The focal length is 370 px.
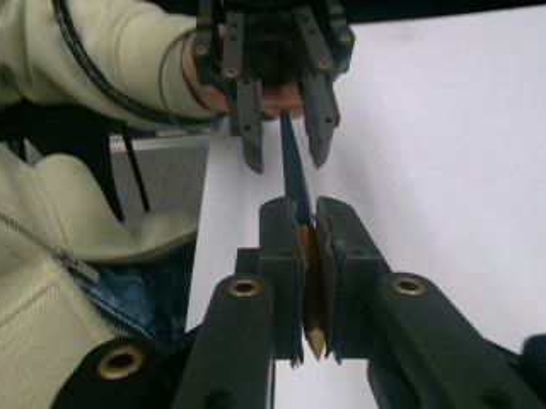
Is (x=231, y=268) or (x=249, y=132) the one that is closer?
(x=249, y=132)

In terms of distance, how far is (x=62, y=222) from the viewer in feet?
0.830

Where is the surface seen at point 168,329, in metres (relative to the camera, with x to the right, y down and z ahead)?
(-0.082, 0.098, 0.289)

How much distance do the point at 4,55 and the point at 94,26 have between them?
0.094 meters

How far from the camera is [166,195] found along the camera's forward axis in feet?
3.858

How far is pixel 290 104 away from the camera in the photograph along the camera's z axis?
0.239 metres

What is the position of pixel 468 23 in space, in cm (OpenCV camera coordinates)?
(24.2, -22.6, 45.8)

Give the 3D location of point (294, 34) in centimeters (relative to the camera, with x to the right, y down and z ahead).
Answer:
(1.2, -9.6, 20.8)

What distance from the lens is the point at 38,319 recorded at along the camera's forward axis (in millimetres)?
196

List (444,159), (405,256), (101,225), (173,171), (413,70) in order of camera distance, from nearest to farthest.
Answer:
(405,256) → (101,225) → (444,159) → (413,70) → (173,171)

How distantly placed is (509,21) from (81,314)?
0.550m

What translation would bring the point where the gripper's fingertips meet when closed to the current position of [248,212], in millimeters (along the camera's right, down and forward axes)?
(-28, 0, 185)

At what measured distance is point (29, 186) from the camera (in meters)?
0.284

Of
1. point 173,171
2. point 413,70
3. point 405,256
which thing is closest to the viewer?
point 405,256

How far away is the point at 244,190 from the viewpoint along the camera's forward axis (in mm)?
313

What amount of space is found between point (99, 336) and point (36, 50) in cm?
26.6

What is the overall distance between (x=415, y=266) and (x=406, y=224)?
0.036m

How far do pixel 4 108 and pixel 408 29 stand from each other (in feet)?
1.532

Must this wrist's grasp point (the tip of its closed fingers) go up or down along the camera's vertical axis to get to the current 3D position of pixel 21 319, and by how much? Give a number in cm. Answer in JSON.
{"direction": "down", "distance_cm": 5.4}

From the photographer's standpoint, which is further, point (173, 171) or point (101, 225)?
point (173, 171)

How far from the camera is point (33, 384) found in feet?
0.604

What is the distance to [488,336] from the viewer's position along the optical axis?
222 mm

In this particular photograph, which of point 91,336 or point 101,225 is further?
point 101,225

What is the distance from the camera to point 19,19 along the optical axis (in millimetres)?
325

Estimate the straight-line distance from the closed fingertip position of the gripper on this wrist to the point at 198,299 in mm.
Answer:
162

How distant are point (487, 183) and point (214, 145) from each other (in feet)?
0.777

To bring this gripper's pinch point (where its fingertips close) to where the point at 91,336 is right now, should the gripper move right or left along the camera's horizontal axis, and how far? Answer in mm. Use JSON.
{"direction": "left", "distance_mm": 111}
